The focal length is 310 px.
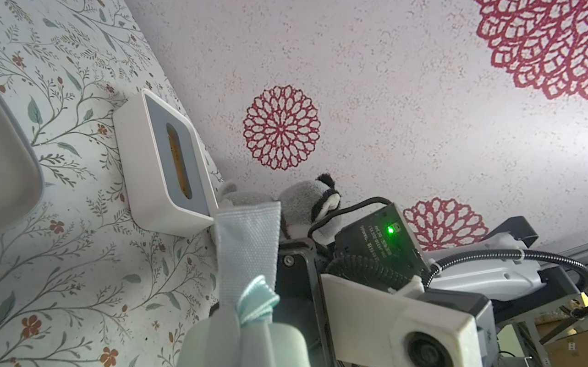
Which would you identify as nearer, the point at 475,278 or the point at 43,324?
the point at 43,324

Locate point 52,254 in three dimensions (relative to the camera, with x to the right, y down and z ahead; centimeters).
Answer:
(-20.8, 5.7, 23.3)

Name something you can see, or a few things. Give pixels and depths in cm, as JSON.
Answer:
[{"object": "mint ribbon", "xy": [256, 304], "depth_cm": 9.1}]

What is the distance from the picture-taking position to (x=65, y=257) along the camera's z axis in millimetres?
243

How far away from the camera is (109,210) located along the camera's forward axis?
31.7 cm

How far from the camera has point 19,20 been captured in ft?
1.051

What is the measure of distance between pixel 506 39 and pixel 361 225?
547 mm

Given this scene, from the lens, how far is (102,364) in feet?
0.757

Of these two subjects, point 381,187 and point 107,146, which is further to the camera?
point 381,187

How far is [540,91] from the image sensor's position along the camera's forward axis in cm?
64.6

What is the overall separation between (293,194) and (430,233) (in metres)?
0.369

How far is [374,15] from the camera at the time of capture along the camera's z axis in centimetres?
62.7

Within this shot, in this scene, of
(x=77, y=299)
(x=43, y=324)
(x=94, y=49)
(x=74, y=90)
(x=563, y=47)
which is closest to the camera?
(x=43, y=324)

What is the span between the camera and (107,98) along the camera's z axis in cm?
40.8

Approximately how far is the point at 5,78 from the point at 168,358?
0.313 metres

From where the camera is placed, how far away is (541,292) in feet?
1.268

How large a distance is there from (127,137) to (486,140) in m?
0.647

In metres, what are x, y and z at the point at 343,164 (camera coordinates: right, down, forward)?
(0.100, -0.035, 0.691)
